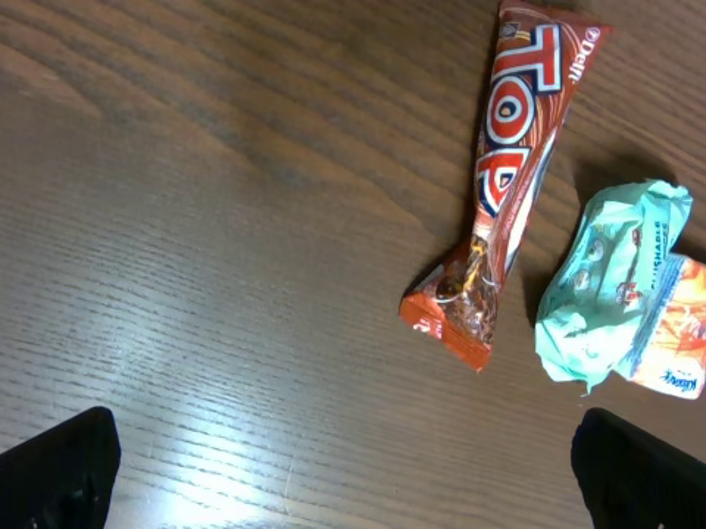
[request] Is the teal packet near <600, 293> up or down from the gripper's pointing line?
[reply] It's down.
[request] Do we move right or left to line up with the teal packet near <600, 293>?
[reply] For the teal packet near <600, 293>, it's right.
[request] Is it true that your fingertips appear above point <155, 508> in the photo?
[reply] Yes.
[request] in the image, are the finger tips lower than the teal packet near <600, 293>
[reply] Yes.
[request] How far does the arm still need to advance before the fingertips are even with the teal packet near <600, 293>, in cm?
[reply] 14.4 centimetres in the pointing direction.
